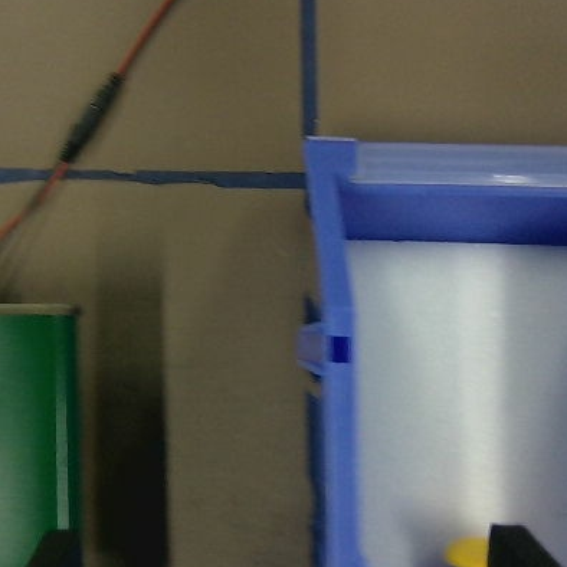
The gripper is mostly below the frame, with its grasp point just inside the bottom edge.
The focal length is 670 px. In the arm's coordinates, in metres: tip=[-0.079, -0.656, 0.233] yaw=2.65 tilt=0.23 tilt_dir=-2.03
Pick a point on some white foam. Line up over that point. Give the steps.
White foam: pixel (502, 406)
Spot straight below the gripper: (258, 447)
Error right in the image ≈ 0.134 m
Error up in the image ≈ 0.022 m
Image right, in the arm's axes = (cos(yaw), sin(yaw)) = (cos(2.65), sin(2.65)) = (-0.882, 0.472)
Image up, in the arm's axes = (-sin(yaw), cos(yaw)) = (-0.472, -0.882)
Move = error right * image right + error up * image up = 0.134 * (-0.882, 0.472) + 0.022 * (-0.472, -0.882) = (-0.129, 0.044) m
Target = tip + move = (-0.079, -0.656) + (-0.129, 0.044) = (-0.208, -0.612) m
Length of the move = sqrt((-0.129)^2 + 0.044^2) = 0.136 m
Lined up to begin with (within 0.02 m)? 0.136 >= 0.02, so no
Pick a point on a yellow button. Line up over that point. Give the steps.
Yellow button: pixel (466, 554)
Spot straight below the gripper: (258, 447)
Error right in the image ≈ 0.106 m
Error up in the image ≈ -0.053 m
Image right, in the arm's axes = (cos(yaw), sin(yaw)) = (cos(2.65), sin(2.65)) = (-0.882, 0.472)
Image up, in the arm's axes = (-sin(yaw), cos(yaw)) = (-0.472, -0.882)
Move = error right * image right + error up * image up = 0.106 * (-0.882, 0.472) + (-0.053) * (-0.472, -0.882) = (-0.068, 0.097) m
Target = tip + move = (-0.079, -0.656) + (-0.068, 0.097) = (-0.147, -0.559) m
Length of the move = sqrt((-0.068)^2 + 0.097^2) = 0.118 m
Lined up to begin with (within 0.02 m)? 0.118 >= 0.02, so no
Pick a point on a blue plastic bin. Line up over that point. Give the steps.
Blue plastic bin: pixel (508, 194)
Spot straight below the gripper: (258, 447)
Error right in the image ≈ 0.127 m
Error up in the image ≈ 0.128 m
Image right, in the arm's axes = (cos(yaw), sin(yaw)) = (cos(2.65), sin(2.65)) = (-0.882, 0.472)
Image up, in the arm's axes = (-sin(yaw), cos(yaw)) = (-0.472, -0.882)
Move = error right * image right + error up * image up = 0.127 * (-0.882, 0.472) + 0.128 * (-0.472, -0.882) = (-0.172, -0.053) m
Target = tip + move = (-0.079, -0.656) + (-0.172, -0.053) = (-0.251, -0.709) m
Length of the move = sqrt((-0.172)^2 + (-0.053)^2) = 0.180 m
Lined up to begin with (within 0.02 m)? 0.180 >= 0.02, so no
